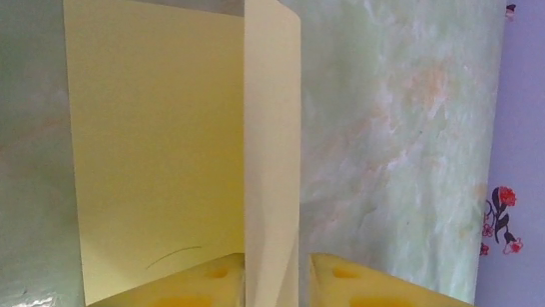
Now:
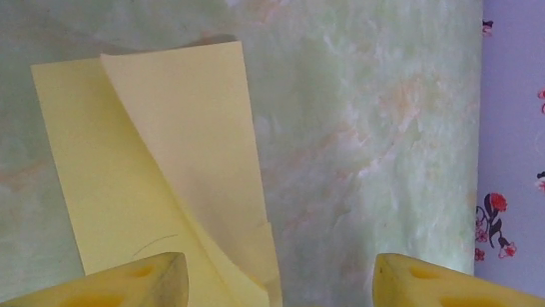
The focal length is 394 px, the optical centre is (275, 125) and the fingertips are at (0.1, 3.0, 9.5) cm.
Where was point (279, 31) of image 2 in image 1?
out of view
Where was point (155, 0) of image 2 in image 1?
out of view
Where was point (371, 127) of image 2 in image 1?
[403, 113]
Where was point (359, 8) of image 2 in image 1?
out of view
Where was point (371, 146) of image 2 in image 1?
[402, 134]
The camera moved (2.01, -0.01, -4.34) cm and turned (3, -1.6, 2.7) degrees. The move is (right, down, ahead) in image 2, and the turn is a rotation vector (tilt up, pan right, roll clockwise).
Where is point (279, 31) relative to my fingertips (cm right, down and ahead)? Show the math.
Same point in image 1: out of view, so can't triangulate
Estimated depth ≈ 22.6 cm
Right of the camera = (x - centre x) * depth / focal length = (279 - 275) * 22.6 / 394 = 0.2 cm
Down from the camera = (y - centre y) * depth / focal length = (31 - 125) * 22.6 / 394 = -5.4 cm
Offset = (right, down, depth) - fingertips = (0.2, -5.4, 22.6) - (0.1, 3.0, 9.5) = (0.1, -8.4, 13.1) cm
Between the fingers? no
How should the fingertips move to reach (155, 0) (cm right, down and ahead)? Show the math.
Same point in image 1: out of view, so can't triangulate
Estimated depth ≈ 16.2 cm
Right of the camera = (x - centre x) * depth / focal length = (155 - 275) * 16.2 / 394 = -4.9 cm
Down from the camera = (y - centre y) * depth / focal length = (0 - 125) * 16.2 / 394 = -5.1 cm
Offset = (right, down, depth) - fingertips = (-4.9, -5.1, 16.2) - (0.1, 3.0, 9.5) = (-5.0, -8.1, 6.7) cm
Between the fingers? no
